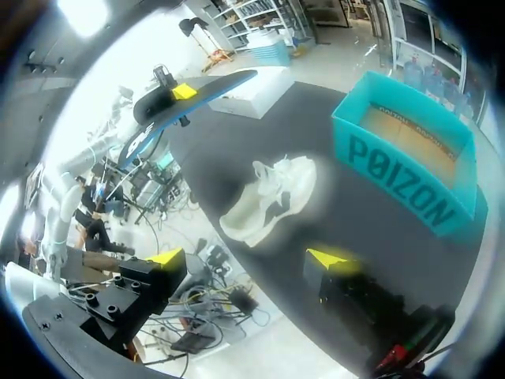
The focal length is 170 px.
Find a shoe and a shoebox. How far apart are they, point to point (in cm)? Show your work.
Shoe: at (282, 189), depth ≈ 37.6 cm
Shoebox: at (249, 100), depth ≈ 56.4 cm
Gap in the image plane ≈ 34.5 cm
Depth gap = 56.4 - 37.6 = 18.8 cm
Distance = √(gap in the image plane² + depth gap²) = √(34.5² + 18.8²) = 39.3 cm
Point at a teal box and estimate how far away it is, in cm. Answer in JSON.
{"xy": [388, 161], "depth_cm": 24.5}
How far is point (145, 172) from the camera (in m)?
1.882
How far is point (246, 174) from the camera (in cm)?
54.5
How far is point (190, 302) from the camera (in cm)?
93.6
